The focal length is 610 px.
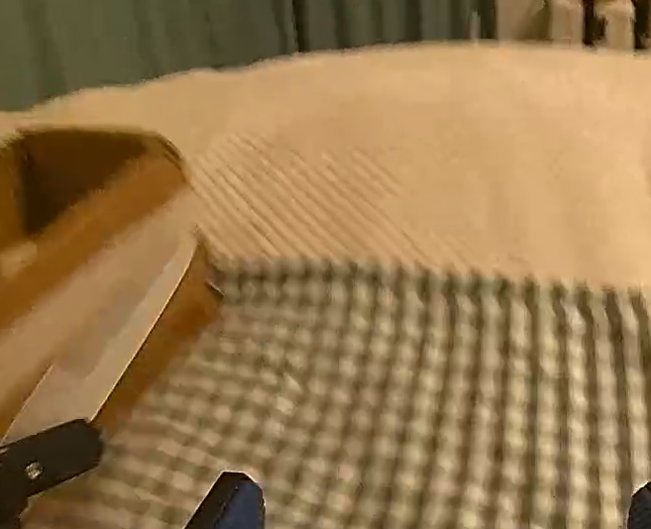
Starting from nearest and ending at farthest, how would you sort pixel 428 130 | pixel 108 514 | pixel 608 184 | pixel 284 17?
pixel 108 514 → pixel 608 184 → pixel 428 130 → pixel 284 17

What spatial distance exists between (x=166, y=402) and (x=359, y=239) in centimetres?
19.2

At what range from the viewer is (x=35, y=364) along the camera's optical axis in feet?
1.027

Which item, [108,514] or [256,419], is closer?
[108,514]

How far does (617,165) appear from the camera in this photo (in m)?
0.479

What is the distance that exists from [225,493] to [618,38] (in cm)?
189.6

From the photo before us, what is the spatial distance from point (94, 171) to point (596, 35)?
1.673 m

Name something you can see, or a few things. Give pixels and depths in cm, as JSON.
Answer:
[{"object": "white blanket", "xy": [499, 155], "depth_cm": 50.2}, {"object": "checked blanket", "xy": [499, 452], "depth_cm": 31.5}]

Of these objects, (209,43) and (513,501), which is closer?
(513,501)

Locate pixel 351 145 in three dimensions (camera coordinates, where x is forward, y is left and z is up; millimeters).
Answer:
(542, -21, 107)

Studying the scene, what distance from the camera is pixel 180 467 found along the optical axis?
0.343 m

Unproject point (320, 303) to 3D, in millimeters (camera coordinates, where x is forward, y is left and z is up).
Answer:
(441, 4, -28)

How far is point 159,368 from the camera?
0.416 meters

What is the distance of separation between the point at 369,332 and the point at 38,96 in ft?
4.171

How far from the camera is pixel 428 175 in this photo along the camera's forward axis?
0.500m

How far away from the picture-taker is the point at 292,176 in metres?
0.538

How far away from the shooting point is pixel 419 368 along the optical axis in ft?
1.242

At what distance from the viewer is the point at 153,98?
770 millimetres
